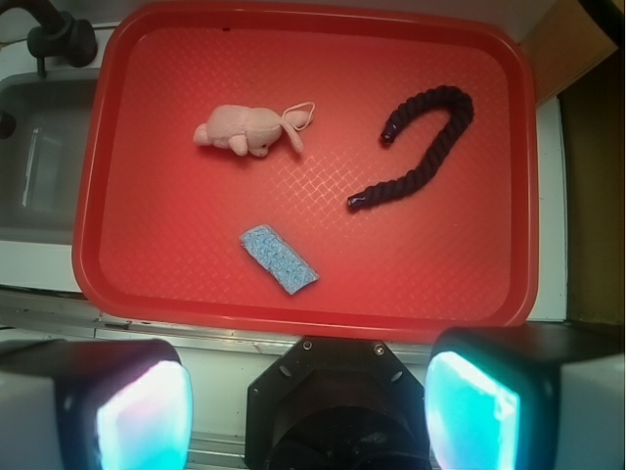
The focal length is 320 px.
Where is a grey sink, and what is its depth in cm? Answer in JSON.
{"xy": [40, 156], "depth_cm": 31.8}
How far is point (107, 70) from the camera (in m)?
0.304
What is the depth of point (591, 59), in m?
0.230
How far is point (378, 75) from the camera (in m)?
0.304
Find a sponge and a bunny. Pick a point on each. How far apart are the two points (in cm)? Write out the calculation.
Sponge: pixel (281, 259), depth ≈ 27.7 cm
Bunny: pixel (246, 130), depth ≈ 26.8 cm
Offset in the image plane ≈ 11.2 cm
Depth offset = 27.7 − 26.8 = 0.9 cm
Total distance = √(offset in the image plane² + depth offset²) = √(11.2² + 0.9²) = 11.2 cm
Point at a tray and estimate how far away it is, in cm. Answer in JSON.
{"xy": [527, 196], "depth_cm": 27.8}
